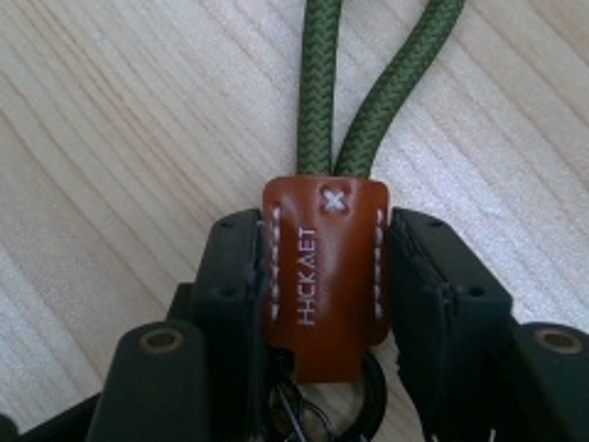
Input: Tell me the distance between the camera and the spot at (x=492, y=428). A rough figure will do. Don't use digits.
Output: Eight centimetres
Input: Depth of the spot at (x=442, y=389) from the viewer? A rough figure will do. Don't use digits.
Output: Seven centimetres
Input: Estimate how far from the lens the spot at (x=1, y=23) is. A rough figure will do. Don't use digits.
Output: Twelve centimetres
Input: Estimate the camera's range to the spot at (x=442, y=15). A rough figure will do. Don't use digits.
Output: Eleven centimetres
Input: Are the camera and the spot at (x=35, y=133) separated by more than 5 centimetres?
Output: Yes
